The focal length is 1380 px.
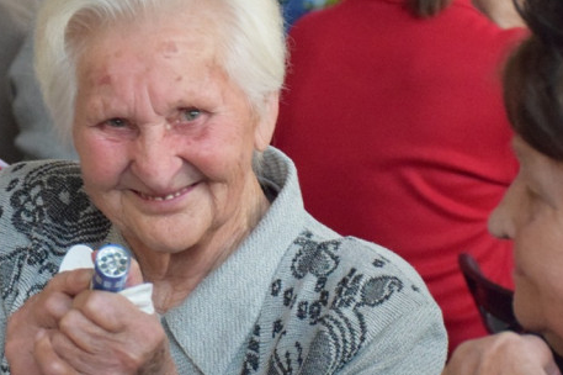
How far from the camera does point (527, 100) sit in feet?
4.82

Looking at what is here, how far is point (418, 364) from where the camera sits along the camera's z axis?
1.84 meters

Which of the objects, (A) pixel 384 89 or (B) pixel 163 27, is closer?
(B) pixel 163 27

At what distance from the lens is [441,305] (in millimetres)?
2966

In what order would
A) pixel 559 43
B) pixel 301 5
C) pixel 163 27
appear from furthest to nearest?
pixel 301 5
pixel 163 27
pixel 559 43

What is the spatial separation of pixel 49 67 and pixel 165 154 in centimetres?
25

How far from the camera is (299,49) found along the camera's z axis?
3158 mm

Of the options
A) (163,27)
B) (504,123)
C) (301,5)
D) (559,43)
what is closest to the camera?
(559,43)

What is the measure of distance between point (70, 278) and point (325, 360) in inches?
15.6

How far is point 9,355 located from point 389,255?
57 centimetres

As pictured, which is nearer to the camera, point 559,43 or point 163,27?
point 559,43

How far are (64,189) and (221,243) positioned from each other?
0.28 m

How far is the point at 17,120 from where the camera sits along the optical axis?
140 inches

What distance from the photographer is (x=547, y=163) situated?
4.83ft

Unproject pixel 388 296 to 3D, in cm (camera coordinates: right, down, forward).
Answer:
(14, 15, 185)

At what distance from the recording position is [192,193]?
194 cm

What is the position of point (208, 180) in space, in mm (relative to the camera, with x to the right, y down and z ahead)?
(-102, -10, 1945)

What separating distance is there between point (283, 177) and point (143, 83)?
0.29 meters

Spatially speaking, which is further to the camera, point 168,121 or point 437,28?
point 437,28

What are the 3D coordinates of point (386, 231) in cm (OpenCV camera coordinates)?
(23, 10, 302)

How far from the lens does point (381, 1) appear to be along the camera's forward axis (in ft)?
10.1

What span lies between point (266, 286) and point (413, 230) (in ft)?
3.75

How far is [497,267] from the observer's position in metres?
3.07
